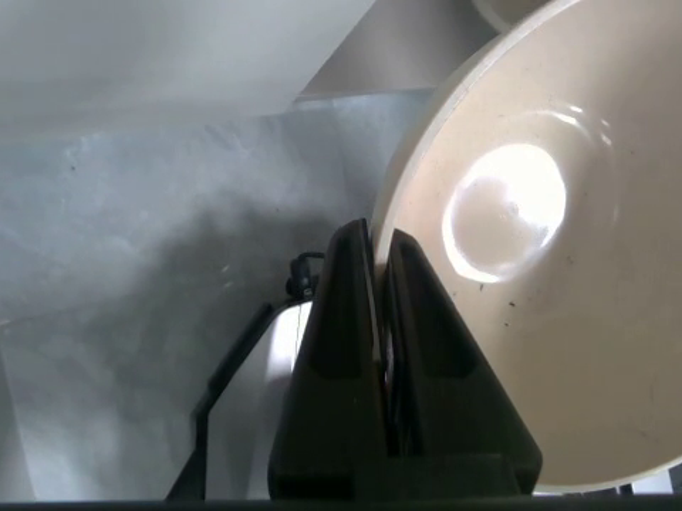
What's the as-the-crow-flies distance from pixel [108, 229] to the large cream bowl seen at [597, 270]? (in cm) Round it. 65 cm
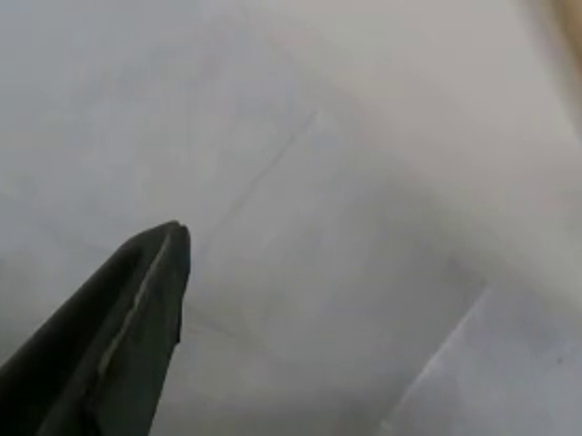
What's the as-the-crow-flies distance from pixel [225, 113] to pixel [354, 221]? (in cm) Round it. 18 cm
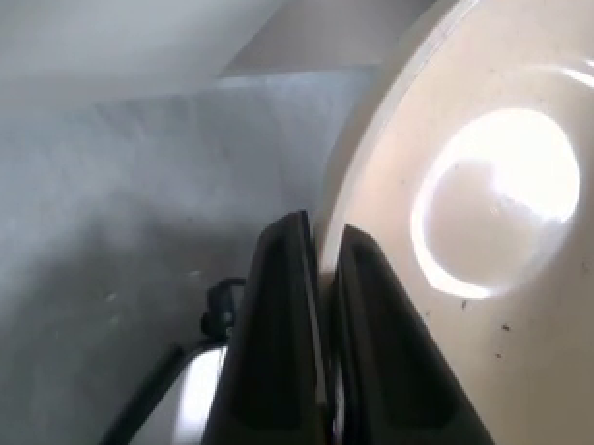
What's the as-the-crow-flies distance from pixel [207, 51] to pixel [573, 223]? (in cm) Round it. 42 cm
